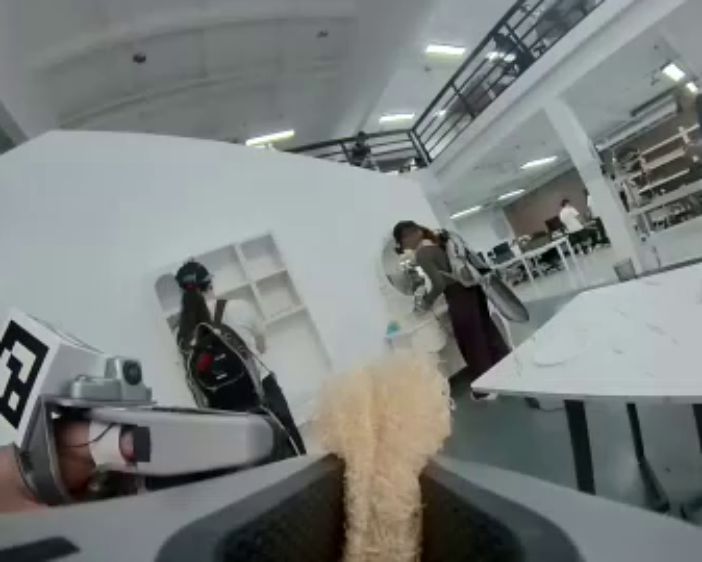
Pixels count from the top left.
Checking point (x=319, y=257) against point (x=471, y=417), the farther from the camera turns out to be point (x=319, y=257).
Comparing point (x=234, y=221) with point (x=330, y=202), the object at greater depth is point (x=330, y=202).
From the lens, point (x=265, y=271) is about 7.9 ft away.
